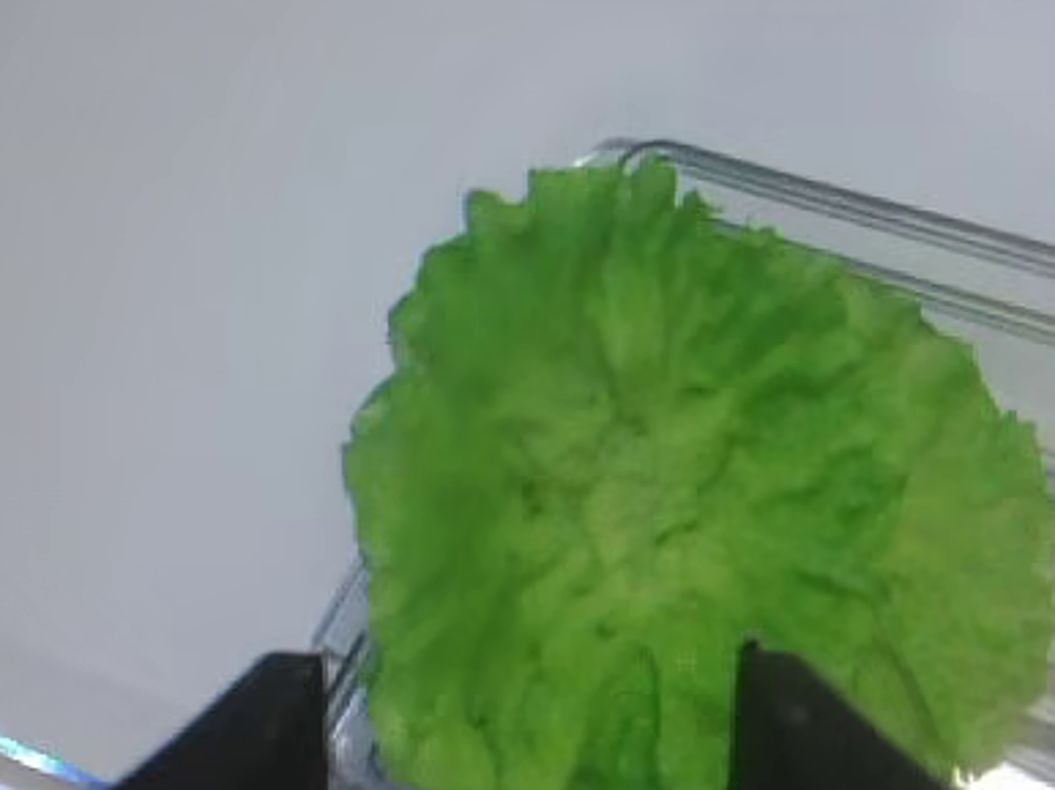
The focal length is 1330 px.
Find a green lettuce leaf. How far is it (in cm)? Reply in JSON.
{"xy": [660, 438], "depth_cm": 24.6}
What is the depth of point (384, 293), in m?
0.35
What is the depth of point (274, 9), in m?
0.40
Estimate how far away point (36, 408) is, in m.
0.37
